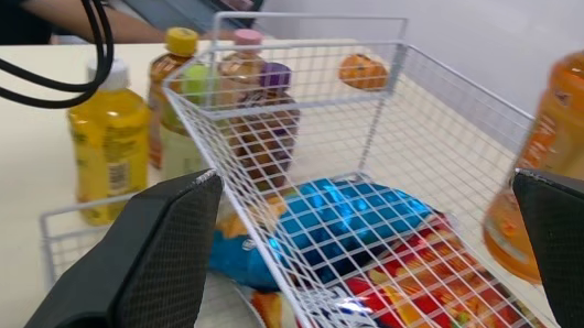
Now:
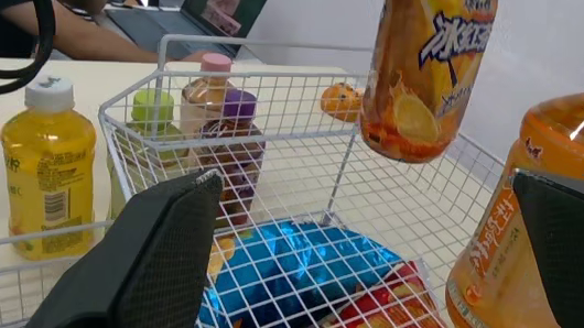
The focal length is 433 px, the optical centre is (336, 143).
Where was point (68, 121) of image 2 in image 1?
[125, 98]
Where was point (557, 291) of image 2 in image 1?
on the gripper
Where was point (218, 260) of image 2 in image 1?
[271, 213]
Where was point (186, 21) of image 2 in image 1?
[197, 0]
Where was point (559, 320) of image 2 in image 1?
on the gripper
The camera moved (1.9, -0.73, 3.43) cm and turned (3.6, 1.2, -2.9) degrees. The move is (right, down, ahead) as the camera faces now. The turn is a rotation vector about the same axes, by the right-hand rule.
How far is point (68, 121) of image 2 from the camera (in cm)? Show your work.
Match in image 1: (125, 98)
Lens distortion: small
With the camera's turn undone = (125, 98) rotated by (-3.6, -1.2, 2.9) degrees = (117, 114)
Shift in x = 117 - 68 = 49 px
Pixels from centre = 117 - 336 = -219 px
Depth = (focal length · move right - pixels from centre · move ahead) / shift = (433 · 1.9 - (-219) · 3.43) / 49 = (822.7 - (-751.17)) / 49 = 1573.87 / 49 = 32.1 cm
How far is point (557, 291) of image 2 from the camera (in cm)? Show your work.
Match in image 1: it moves with the camera, so can't triangulate
Depth by eye ≈ 8.6 cm
